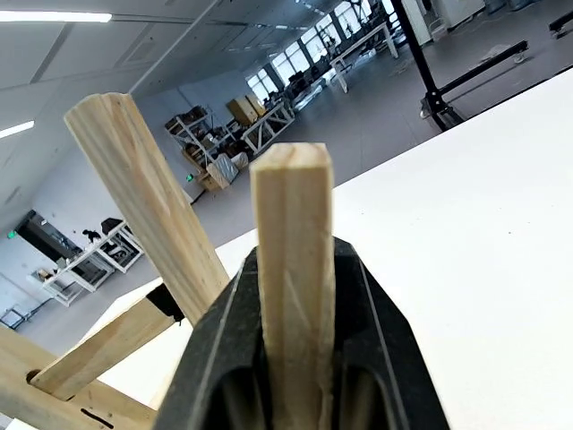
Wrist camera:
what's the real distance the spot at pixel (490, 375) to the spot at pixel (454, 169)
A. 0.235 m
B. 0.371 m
A
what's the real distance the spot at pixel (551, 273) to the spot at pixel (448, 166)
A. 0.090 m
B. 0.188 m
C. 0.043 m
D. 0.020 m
B
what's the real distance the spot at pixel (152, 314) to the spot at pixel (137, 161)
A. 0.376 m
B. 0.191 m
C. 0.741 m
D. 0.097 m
D
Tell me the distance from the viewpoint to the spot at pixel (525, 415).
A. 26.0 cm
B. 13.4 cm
B
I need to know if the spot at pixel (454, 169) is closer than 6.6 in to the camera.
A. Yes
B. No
B
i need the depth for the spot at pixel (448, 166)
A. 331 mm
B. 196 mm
A
